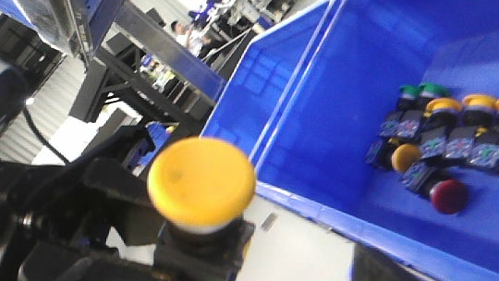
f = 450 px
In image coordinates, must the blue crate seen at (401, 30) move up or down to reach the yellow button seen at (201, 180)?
down
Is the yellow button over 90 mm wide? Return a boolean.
false
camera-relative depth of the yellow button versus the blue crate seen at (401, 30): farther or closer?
closer
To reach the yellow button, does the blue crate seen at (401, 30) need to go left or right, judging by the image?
left
